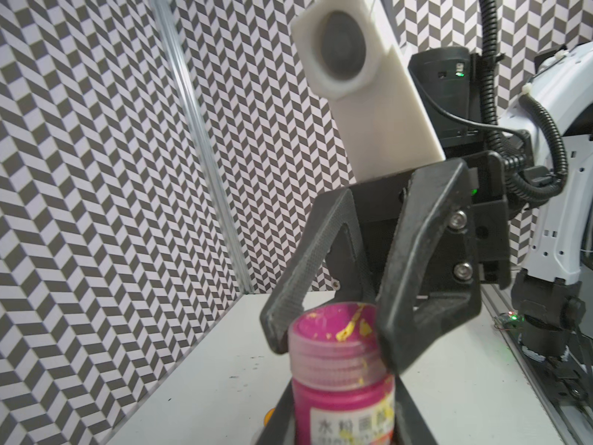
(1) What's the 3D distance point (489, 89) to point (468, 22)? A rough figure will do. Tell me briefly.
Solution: Roughly 20 in.
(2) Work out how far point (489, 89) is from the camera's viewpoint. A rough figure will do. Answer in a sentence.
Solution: It's about 6 in away.
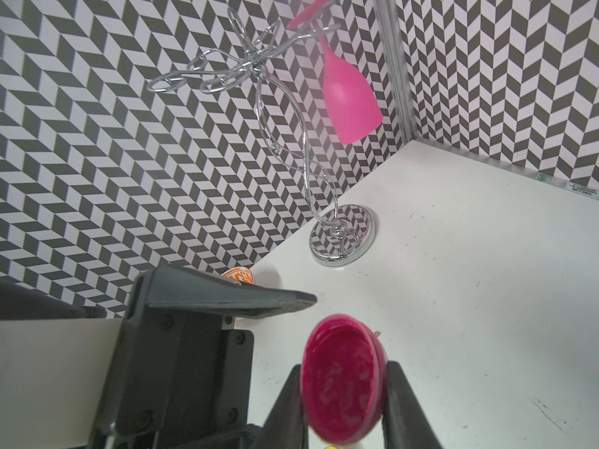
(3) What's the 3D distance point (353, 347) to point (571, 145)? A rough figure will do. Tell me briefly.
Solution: Roughly 19 in.
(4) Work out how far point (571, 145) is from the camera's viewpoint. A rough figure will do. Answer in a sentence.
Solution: It's about 13 in away.
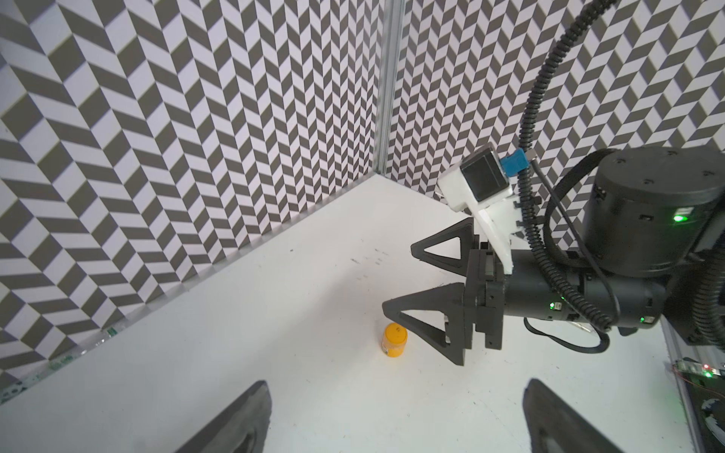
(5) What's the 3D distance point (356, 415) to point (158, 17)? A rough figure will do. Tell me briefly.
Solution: Roughly 18 in.
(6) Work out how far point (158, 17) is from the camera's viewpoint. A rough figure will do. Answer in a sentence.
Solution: It's about 10 in away.
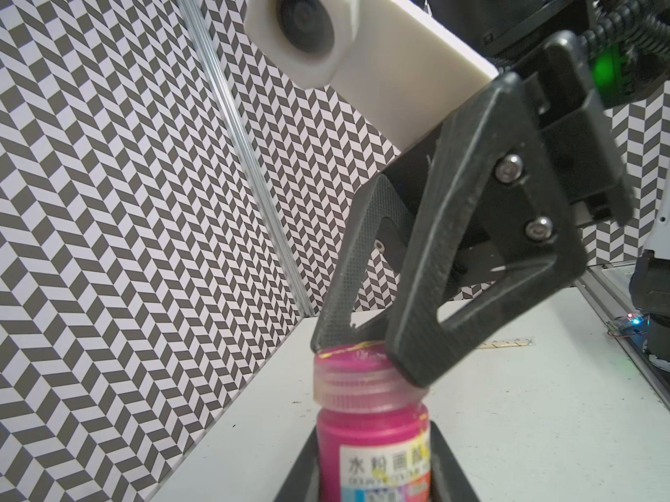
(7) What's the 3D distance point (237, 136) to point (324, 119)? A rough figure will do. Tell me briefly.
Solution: Roughly 9 in.
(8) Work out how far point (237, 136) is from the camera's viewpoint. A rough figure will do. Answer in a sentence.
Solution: It's about 29 in away.
